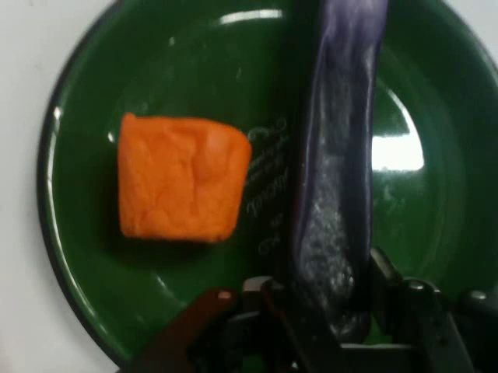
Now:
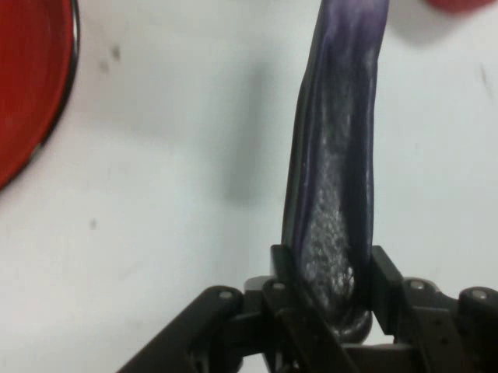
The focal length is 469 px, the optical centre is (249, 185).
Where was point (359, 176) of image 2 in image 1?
moved
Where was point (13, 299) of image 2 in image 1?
out of view
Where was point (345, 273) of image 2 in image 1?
moved
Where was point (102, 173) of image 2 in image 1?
out of view
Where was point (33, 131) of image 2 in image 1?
out of view
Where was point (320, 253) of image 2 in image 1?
moved
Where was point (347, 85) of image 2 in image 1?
moved
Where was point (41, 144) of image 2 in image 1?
out of view
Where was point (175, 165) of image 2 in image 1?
out of view
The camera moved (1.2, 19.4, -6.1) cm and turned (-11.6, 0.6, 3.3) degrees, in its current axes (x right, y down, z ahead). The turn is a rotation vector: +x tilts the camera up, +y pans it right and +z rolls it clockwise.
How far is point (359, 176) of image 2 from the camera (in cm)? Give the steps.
Match in image 1: it moved, so can't triangulate
Depth by eye ≈ 17.6 cm
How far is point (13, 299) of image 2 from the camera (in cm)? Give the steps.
Match in image 1: out of view, so can't triangulate
Depth by eye ≈ 30.4 cm
